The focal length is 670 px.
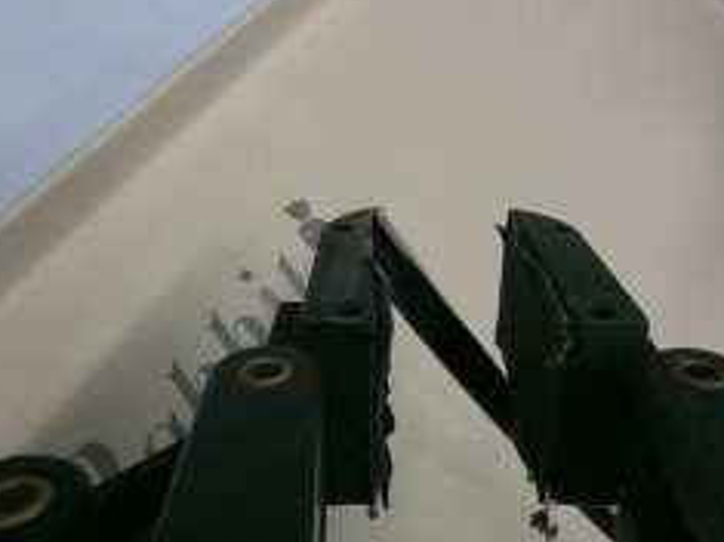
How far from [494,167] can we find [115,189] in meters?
0.105

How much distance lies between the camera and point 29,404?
12.1 centimetres

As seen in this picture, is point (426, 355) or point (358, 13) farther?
point (358, 13)

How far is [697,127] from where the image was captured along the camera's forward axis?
246mm

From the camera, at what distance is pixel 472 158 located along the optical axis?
192 mm

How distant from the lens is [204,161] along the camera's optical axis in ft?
0.519

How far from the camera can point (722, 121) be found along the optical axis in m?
0.253

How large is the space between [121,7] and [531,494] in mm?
158

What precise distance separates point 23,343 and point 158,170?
0.158ft

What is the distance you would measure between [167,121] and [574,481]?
0.389ft

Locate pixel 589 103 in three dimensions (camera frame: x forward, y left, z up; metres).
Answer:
(0.227, -0.079, 0.058)

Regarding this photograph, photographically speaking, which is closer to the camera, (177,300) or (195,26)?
(177,300)

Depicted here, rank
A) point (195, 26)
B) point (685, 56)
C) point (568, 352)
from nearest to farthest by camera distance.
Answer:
point (568, 352)
point (195, 26)
point (685, 56)

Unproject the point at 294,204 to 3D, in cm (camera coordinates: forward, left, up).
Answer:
(16.2, 1.6, 1.6)

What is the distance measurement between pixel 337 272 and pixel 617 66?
200 mm

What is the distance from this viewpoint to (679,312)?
194 millimetres

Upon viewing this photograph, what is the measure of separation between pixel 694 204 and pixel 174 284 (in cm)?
17.4

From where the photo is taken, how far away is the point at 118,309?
13.5 centimetres

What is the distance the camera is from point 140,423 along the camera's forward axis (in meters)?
0.126

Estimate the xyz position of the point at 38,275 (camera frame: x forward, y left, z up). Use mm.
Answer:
(131, 63, -1)

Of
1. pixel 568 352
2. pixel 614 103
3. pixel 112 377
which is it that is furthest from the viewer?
pixel 614 103

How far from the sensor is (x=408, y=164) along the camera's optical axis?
0.598 feet
